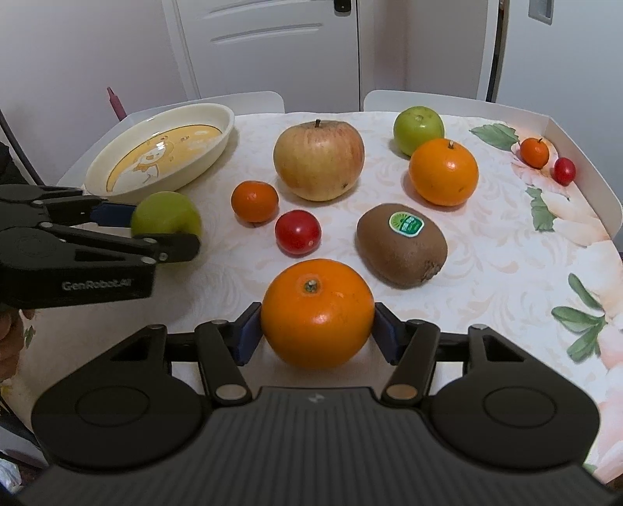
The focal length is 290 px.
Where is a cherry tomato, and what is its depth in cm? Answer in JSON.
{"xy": [298, 232], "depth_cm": 19.4}
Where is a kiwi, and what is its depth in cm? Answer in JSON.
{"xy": [401, 245], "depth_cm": 16.4}
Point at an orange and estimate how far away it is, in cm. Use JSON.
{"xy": [317, 311], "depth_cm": 11.4}
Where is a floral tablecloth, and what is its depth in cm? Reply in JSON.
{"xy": [486, 249], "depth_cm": 19.4}
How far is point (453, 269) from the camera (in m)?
0.19
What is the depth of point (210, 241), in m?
0.22
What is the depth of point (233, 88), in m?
1.16
